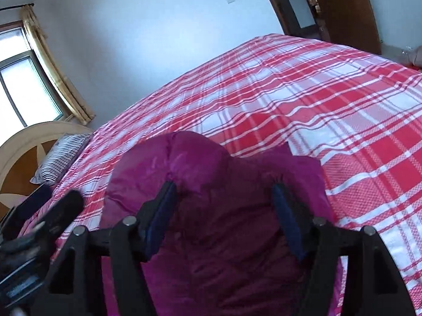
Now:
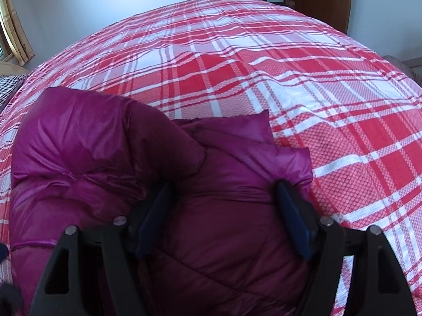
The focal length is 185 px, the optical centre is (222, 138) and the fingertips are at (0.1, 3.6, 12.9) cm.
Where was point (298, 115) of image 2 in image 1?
[320, 152]
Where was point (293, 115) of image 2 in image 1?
[317, 152]
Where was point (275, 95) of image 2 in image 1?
[305, 140]
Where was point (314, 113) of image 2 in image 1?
[334, 147]
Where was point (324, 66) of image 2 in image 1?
[345, 100]
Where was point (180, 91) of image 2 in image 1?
[240, 147]
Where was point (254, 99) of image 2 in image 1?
[291, 146]
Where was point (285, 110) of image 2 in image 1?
[312, 150]
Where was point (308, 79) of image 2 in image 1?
[331, 119]
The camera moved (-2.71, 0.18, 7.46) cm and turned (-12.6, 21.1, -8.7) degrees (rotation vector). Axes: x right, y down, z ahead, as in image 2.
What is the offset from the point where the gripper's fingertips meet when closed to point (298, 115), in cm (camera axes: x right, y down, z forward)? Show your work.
In image 1: (320, 152)
Lens distortion: too large to triangulate
Estimated depth ≈ 14.9 cm
Right of the camera ≈ 6.6 cm
Down from the camera ≈ -2.0 cm
From the fingertips = (right, down, depth) - fingertips = (6.6, -2.0, 14.9) - (0.1, 3.6, 12.9) = (6.5, -5.6, 2.0) cm
Between the fingers? no
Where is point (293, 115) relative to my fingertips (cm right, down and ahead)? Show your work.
In image 1: (317, 152)
Lens distortion: too large to triangulate
Estimated depth ≈ 15.2 cm
Right of the camera ≈ 6.2 cm
Down from the camera ≈ -2.1 cm
From the fingertips = (right, down, depth) - fingertips = (6.2, -2.1, 15.2) - (0.1, 3.6, 12.9) = (6.1, -5.7, 2.3) cm
Between the fingers? no
